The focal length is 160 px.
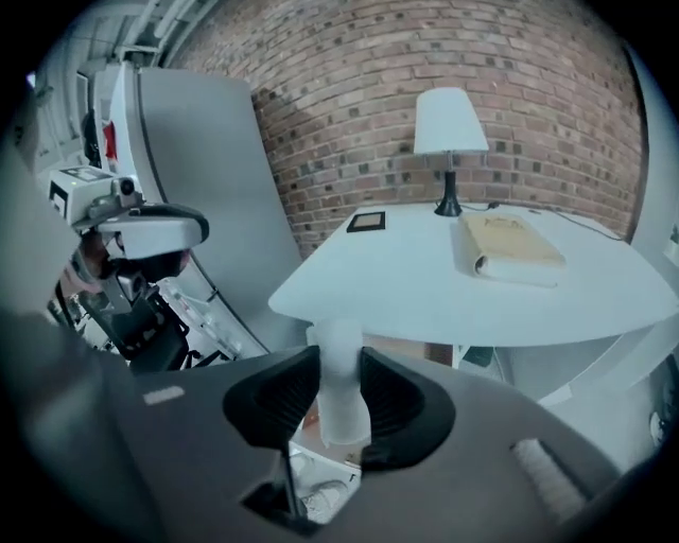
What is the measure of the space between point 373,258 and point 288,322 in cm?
72.2

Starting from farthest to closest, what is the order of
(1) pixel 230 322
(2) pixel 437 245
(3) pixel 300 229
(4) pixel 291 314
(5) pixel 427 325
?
(3) pixel 300 229 → (1) pixel 230 322 → (2) pixel 437 245 → (4) pixel 291 314 → (5) pixel 427 325

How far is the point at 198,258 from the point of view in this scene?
0.409 metres

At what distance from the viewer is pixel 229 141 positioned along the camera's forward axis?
17.12 inches

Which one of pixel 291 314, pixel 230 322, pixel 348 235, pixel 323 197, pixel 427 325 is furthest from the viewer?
pixel 323 197

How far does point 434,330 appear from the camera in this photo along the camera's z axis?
0.533ft

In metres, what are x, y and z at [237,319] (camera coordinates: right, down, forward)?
(-0.412, 0.190, 0.547)

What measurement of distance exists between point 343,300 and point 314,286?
0.068m

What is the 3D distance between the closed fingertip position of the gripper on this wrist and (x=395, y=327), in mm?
102

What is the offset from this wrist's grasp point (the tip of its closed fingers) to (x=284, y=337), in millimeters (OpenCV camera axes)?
(-312, 315, 712)

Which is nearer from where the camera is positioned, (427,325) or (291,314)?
(427,325)

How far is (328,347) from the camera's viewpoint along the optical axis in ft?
0.331

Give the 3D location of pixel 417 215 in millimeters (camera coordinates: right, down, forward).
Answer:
(242, -180, 477)

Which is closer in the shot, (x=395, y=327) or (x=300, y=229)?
(x=395, y=327)

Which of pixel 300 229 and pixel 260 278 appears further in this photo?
pixel 300 229

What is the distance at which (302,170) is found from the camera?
0.682 m

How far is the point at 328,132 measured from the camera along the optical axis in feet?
1.784

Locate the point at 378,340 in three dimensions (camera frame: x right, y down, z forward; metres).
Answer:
(0.095, 0.187, 0.404)

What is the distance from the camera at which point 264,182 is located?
0.639 metres

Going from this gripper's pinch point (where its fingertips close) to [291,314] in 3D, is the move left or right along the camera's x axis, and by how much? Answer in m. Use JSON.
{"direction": "left", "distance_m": 0.073}

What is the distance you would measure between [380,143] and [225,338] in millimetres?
1385

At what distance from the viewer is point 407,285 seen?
23.1cm

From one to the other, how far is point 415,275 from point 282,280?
2.315 feet

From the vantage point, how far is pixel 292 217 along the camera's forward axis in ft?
2.846

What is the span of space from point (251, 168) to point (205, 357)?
1286mm

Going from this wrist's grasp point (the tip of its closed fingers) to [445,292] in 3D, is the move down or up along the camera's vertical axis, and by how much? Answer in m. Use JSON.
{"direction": "up", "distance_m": 0.023}

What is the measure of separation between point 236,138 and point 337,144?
417 millimetres
